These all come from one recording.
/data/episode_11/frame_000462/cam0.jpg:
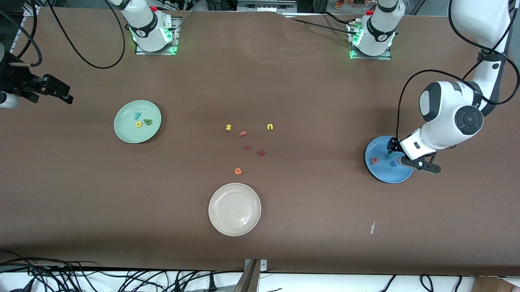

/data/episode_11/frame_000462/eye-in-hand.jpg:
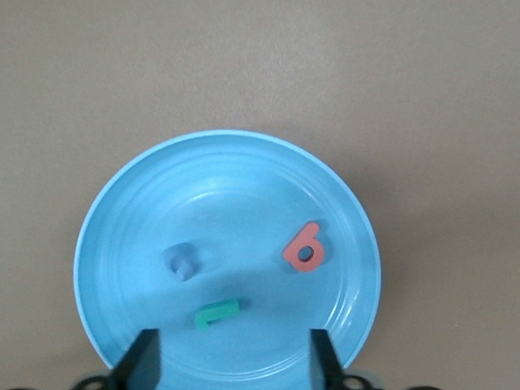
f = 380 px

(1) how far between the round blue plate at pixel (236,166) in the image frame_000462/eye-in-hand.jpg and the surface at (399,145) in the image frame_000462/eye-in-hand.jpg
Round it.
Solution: 11 cm
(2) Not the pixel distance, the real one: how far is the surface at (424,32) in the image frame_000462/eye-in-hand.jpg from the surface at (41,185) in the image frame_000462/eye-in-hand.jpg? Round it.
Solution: 28 cm
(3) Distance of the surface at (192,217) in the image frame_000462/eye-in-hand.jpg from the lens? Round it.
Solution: 26 cm
